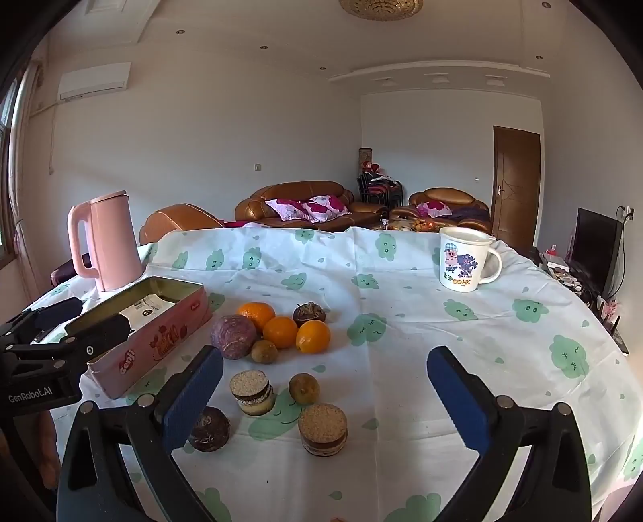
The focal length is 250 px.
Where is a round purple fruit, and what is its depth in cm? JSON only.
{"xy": [233, 335], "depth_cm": 22.7}
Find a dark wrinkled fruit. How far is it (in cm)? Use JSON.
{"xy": [308, 313], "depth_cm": 30.2}
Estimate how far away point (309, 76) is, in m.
3.009
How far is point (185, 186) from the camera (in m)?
2.214
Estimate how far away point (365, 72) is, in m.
2.983
